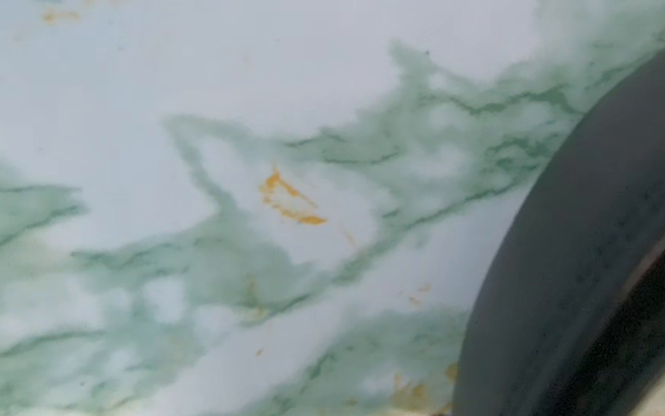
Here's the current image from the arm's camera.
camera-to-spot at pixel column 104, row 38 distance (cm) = 9.3
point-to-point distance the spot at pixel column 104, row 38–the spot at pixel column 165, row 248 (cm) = 3.4
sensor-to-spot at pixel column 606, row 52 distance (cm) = 7.9
